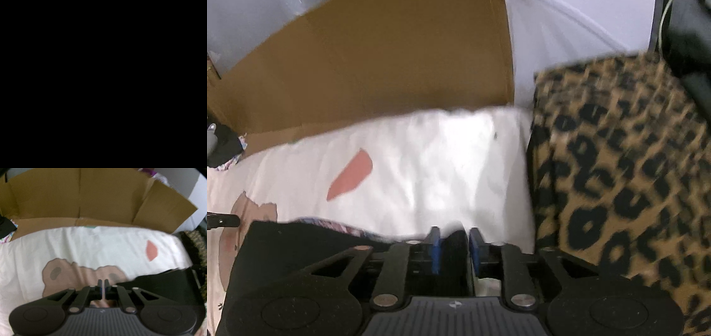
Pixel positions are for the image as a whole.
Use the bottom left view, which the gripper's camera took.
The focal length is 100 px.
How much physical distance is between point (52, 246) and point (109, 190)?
0.228 m

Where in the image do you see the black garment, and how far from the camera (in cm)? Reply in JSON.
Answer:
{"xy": [161, 284], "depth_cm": 16.8}

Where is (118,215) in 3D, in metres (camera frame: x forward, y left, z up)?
(0.314, -0.056, 0.157)

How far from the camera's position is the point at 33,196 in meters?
0.208

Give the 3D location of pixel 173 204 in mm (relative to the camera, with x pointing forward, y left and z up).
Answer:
(221, -243, 192)

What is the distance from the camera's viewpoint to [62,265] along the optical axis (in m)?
0.192

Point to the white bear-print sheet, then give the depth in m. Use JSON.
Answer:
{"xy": [90, 248], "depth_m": 0.236}

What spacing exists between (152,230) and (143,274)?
0.631 feet

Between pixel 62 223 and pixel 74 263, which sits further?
pixel 62 223

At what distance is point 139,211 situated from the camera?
11.41 inches

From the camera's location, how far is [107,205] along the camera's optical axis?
28.0 cm

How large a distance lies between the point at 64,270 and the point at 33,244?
0.398 ft

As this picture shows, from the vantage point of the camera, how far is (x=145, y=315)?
5.1 cm

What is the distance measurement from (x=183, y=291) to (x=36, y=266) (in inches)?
13.47

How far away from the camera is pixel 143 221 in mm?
325

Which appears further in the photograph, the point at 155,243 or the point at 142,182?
the point at 155,243

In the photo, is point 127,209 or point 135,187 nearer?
point 135,187

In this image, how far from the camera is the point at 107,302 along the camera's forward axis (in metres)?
0.173

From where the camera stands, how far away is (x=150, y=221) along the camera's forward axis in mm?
316

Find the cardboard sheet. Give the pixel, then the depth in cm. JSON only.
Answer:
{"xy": [80, 193], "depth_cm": 24.0}
